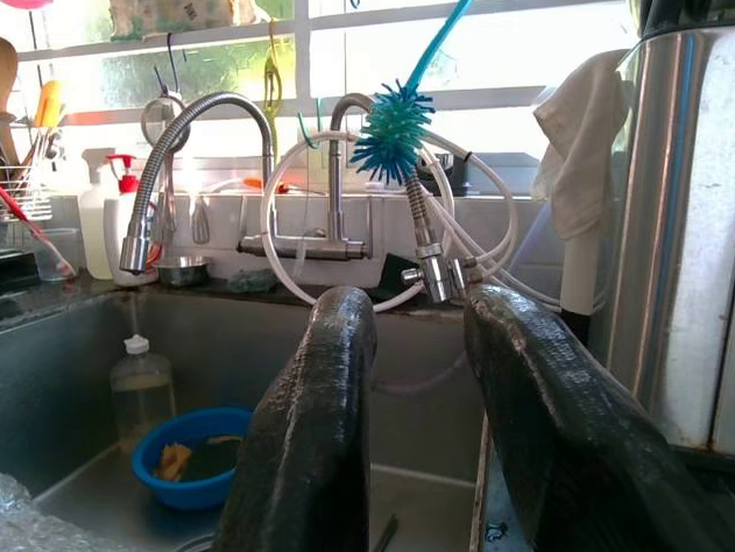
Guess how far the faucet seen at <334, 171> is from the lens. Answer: Approx. 58.4 cm
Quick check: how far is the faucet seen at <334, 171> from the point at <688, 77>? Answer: Approx. 40.8 cm
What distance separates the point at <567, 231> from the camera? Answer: Approx. 42.1 cm
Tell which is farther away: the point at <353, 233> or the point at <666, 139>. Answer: The point at <353, 233>
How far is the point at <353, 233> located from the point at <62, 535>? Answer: Approx. 44.2 cm
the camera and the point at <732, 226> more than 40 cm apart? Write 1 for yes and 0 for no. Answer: 0
